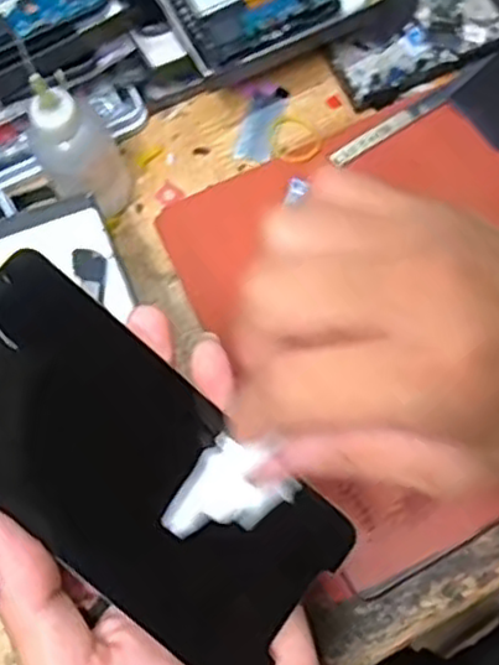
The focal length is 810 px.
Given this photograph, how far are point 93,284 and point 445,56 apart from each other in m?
0.225

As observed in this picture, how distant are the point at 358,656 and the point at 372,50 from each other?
0.300 metres

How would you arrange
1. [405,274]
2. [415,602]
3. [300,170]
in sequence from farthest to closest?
[300,170]
[415,602]
[405,274]

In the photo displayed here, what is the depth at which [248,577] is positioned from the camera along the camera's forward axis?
10.99 inches

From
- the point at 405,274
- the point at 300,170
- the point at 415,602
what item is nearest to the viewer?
the point at 405,274

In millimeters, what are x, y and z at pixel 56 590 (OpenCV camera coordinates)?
(-61, 81, 254)

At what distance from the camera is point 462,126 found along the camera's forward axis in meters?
0.413

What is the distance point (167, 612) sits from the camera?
0.265 meters

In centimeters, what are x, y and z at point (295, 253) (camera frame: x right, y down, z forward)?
(1.3, -2.3, 23.7)

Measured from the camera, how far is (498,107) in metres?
0.418

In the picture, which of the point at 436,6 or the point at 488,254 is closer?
the point at 488,254

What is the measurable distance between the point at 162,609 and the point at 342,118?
26.7 cm

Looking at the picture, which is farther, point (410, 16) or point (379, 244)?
point (410, 16)

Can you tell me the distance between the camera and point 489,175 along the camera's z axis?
0.415 meters

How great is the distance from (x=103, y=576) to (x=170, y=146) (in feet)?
0.788

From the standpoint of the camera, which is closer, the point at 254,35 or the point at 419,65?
the point at 254,35

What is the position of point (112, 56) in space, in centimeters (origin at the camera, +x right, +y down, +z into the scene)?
(-6.8, -13.6, 39.3)

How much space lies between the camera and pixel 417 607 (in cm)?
36.0

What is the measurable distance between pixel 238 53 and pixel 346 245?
0.603 feet

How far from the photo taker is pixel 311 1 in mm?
380

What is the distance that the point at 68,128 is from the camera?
0.340 m

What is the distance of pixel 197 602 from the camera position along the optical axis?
0.271 m

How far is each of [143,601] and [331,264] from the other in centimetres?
12.5
